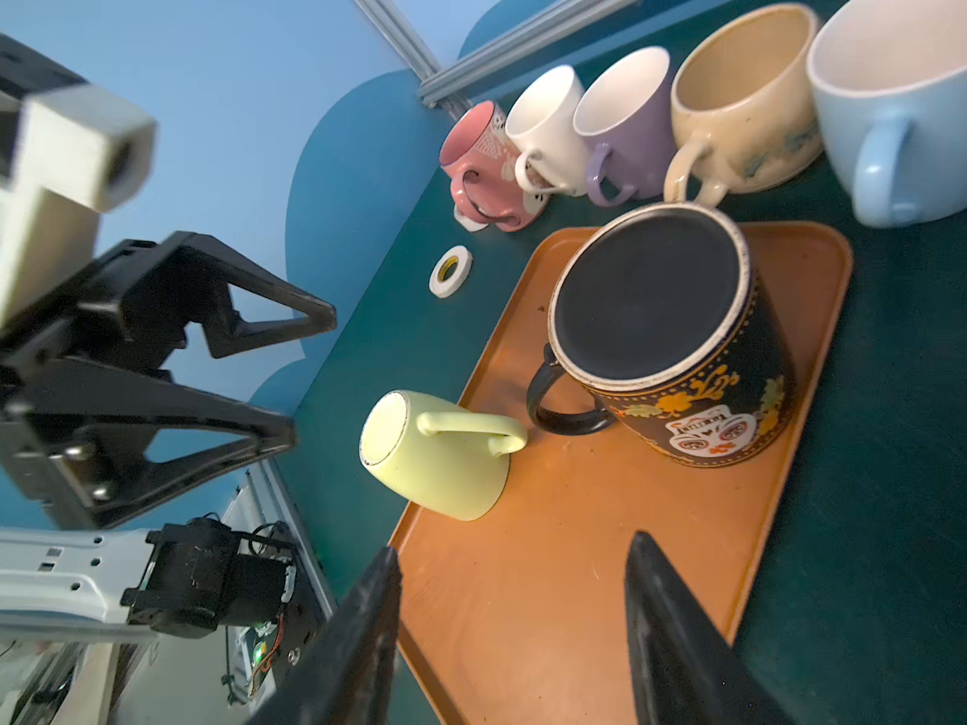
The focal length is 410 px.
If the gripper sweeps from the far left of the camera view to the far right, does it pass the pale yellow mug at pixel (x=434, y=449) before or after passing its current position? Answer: before
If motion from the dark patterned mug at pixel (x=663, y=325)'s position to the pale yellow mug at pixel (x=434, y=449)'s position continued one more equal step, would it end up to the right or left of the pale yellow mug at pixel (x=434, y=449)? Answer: left
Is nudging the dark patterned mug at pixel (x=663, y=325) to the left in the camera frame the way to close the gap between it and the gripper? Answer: yes
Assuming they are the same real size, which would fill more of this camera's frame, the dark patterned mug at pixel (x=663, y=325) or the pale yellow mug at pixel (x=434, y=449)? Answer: the dark patterned mug
